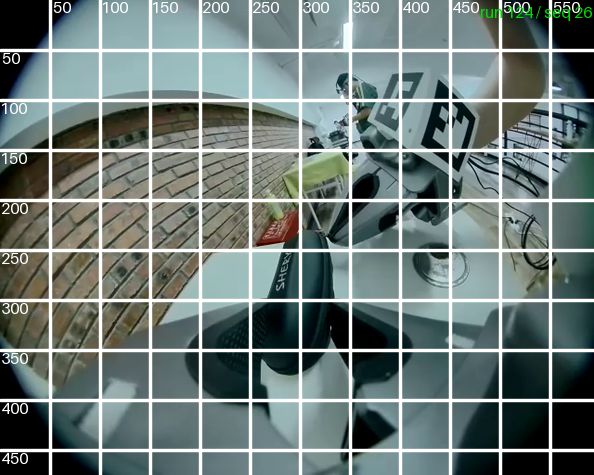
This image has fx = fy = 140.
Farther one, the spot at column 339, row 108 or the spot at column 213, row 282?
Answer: the spot at column 339, row 108
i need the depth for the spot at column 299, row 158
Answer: roughly 1493 mm
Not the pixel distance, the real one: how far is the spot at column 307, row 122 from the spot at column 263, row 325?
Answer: roughly 3479 mm
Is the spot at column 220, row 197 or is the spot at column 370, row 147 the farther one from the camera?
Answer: the spot at column 220, row 197
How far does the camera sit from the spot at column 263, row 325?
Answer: roughly 83 mm
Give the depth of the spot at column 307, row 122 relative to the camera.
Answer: roughly 2541 mm
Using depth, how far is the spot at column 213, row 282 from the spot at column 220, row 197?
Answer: roughly 534 mm
